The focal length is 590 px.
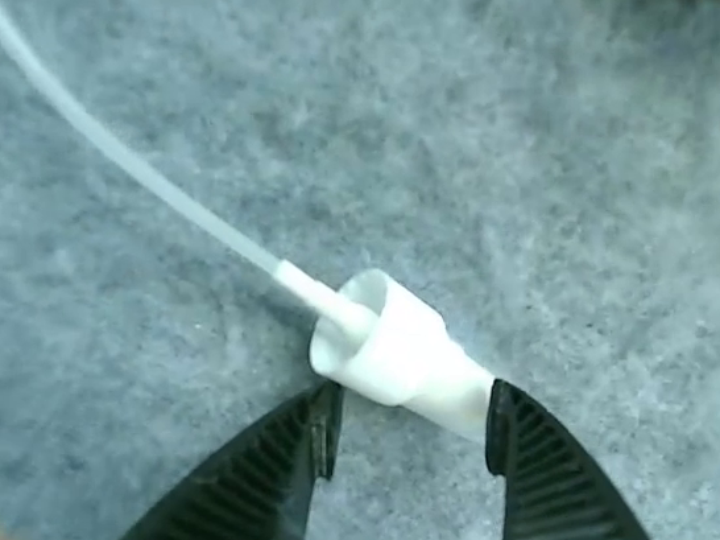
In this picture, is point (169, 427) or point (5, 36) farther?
point (169, 427)

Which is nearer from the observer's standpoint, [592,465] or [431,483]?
[592,465]

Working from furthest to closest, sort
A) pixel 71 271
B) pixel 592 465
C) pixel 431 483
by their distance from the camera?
pixel 431 483 → pixel 71 271 → pixel 592 465

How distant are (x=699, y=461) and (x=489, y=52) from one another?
11.6cm

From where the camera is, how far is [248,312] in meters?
0.126

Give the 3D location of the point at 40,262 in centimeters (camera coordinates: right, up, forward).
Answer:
(-6.2, 0.1, 11.9)

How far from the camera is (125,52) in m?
0.111

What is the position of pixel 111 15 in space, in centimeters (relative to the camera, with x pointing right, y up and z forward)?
(-4.4, 4.5, 10.9)

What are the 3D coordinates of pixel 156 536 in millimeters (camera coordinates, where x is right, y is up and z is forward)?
(-27, -36, 81)

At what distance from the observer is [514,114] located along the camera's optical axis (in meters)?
0.121

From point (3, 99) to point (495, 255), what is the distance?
99mm

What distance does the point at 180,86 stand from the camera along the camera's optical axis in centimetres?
11.3

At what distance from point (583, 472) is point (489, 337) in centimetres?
4.4

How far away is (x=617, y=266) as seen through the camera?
13.2 cm

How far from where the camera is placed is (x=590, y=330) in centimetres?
13.6

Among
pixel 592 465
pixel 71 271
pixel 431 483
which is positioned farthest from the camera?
pixel 431 483

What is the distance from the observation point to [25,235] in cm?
11.7

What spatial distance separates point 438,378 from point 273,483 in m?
0.043

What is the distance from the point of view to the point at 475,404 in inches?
5.08

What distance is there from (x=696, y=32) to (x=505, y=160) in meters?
0.047

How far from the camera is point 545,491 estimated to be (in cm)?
9.1

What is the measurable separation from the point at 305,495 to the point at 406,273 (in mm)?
50
